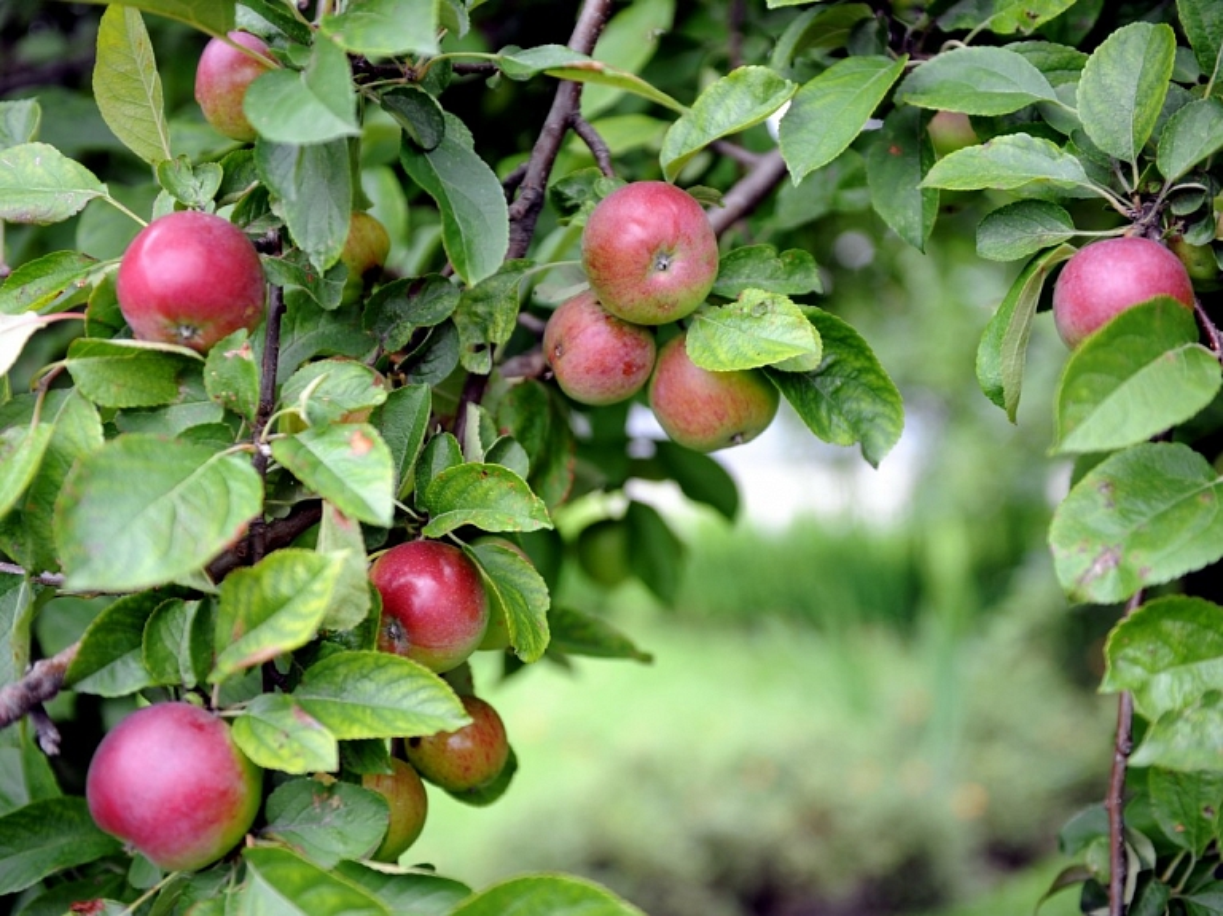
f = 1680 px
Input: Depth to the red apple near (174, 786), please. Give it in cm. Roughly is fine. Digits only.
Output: 63
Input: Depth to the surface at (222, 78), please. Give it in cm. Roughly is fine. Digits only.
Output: 74
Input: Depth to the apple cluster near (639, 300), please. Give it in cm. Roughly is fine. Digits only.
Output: 76
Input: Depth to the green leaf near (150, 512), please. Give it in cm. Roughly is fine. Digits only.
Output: 59
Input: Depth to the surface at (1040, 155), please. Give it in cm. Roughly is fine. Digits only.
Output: 71
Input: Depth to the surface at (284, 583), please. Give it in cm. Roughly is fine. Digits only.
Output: 62
